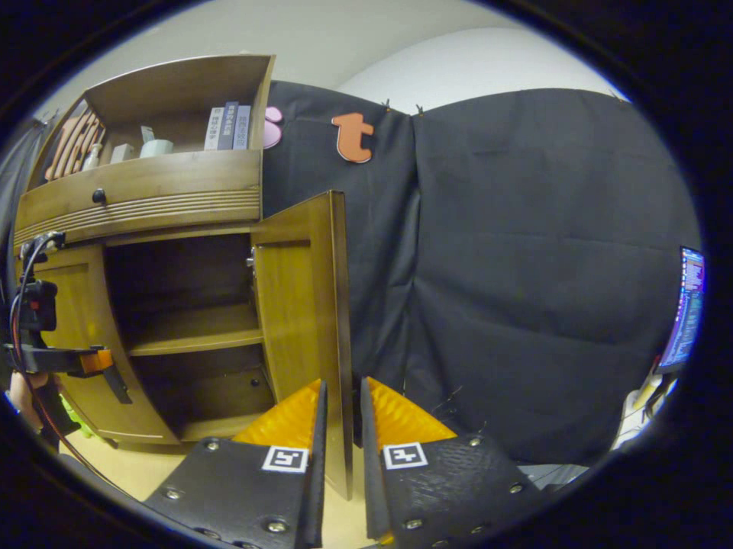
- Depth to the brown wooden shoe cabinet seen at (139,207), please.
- 21.0 centimetres
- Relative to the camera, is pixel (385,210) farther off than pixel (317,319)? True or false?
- true
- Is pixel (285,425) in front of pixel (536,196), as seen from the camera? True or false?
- true
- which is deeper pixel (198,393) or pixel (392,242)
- pixel (392,242)
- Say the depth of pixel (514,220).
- 50.2 centimetres
